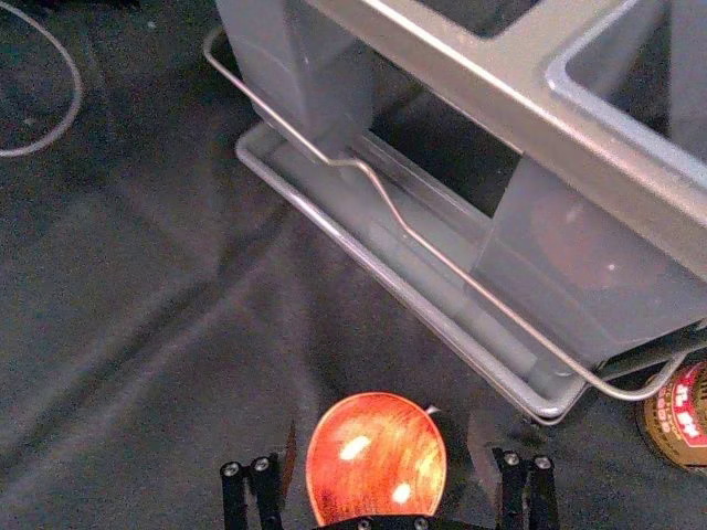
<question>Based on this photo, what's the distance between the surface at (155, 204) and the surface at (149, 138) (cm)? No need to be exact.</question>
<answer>5 cm.</answer>
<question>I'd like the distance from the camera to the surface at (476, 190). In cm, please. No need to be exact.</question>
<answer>27 cm.</answer>
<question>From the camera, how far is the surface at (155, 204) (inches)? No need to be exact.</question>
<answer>11 in.</answer>
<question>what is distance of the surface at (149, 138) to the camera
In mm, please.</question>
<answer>293 mm.</answer>
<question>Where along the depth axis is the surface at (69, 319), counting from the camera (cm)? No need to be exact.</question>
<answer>24 cm.</answer>
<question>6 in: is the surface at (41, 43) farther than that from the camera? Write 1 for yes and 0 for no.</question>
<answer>1</answer>
